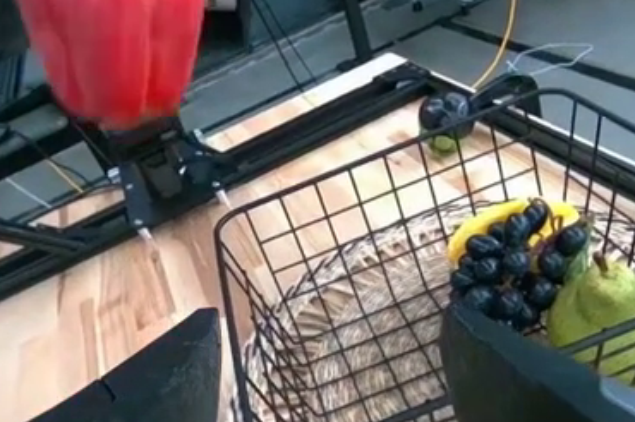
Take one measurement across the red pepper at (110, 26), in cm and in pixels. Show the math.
Physical span ≈ 6.9 cm
Edges: (26, 26), (199, 26)
Apparent span = 199 - 26 = 173 px
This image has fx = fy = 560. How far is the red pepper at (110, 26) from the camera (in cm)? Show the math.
Distance = focal length · physical span / apparent span = 560 · 6.9 / 173 = 22.3 cm
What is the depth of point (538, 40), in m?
2.628
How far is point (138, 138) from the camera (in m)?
0.661
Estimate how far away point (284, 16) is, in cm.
347.3
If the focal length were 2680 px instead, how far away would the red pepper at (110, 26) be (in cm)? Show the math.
Distance = focal length · physical span / apparent span = 2680 · 6.9 / 173 = 106.9 cm
